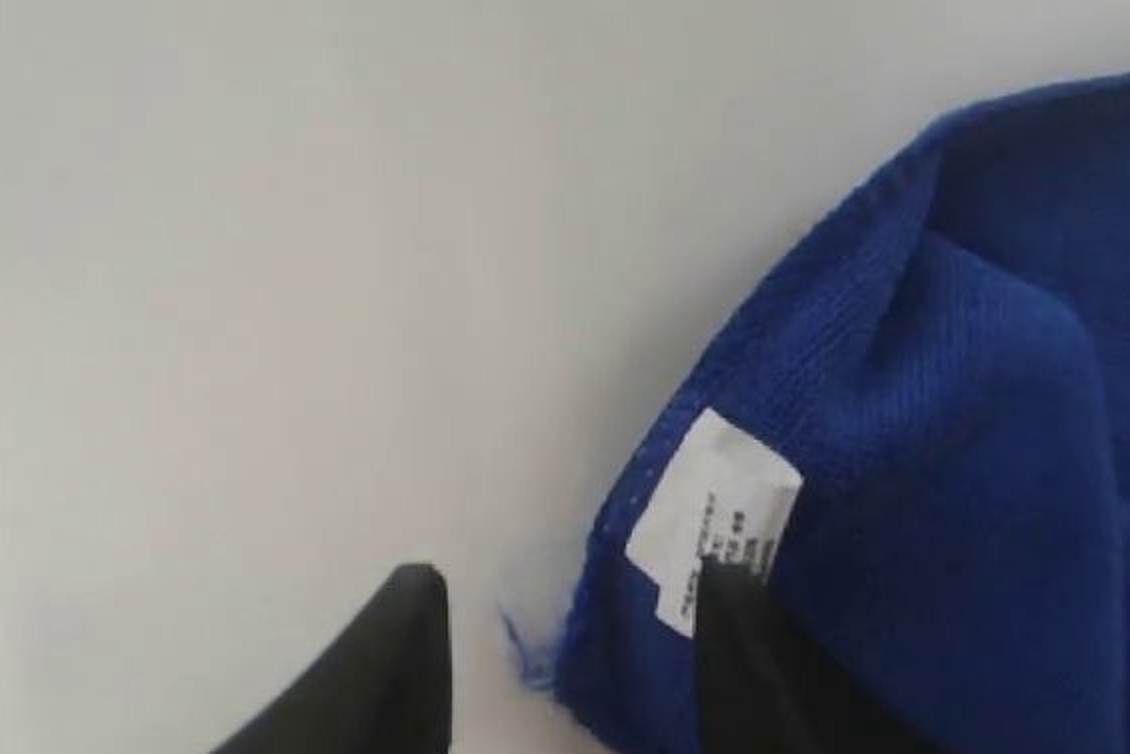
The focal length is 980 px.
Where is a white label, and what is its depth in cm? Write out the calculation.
Location: (727, 517)
Endpoints: (658, 616), (764, 444)
Size in the image = √((764 - 658)² + (616 - 444)²) = 202 px
Actual size ≈ 3.1 cm
Distance = focal length · actual size / size in the image = 980 · 3.1 / 202 = 15.0 cm
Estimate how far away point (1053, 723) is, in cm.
15.7
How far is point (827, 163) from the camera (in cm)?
17.1
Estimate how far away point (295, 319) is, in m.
0.151
